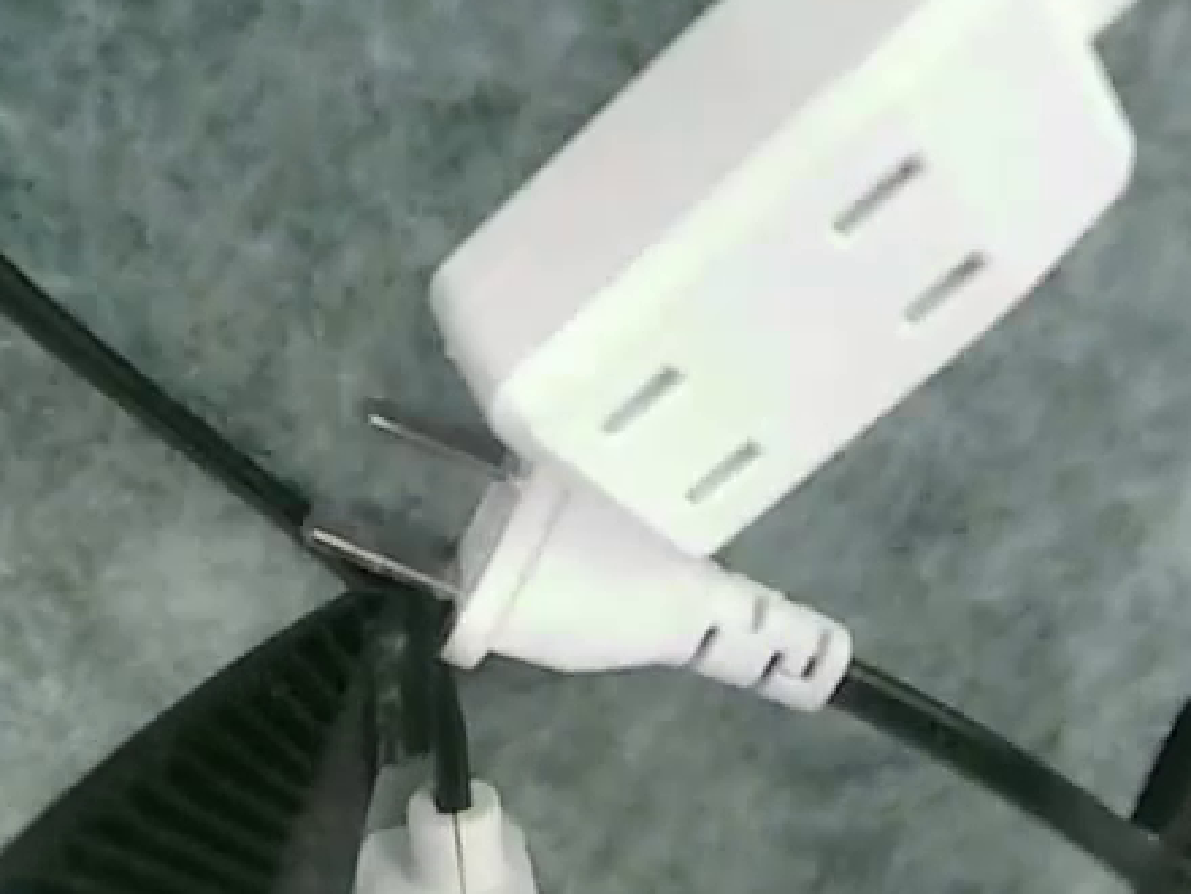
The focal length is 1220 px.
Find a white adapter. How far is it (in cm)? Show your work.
Position in the image: (856, 161)
Edge pixels: (683, 33), (961, 351)
Span in the image = sqrt((961 - 683)^2 + (351 - 33)^2) = 422 px
Real span ≈ 3.2 cm
Distance from the camera = focal length * real span / span in the image = 1220 * 3.2 / 422 = 9.3 cm
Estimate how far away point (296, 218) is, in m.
0.111
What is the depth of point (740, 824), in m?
0.143
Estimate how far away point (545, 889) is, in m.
0.145
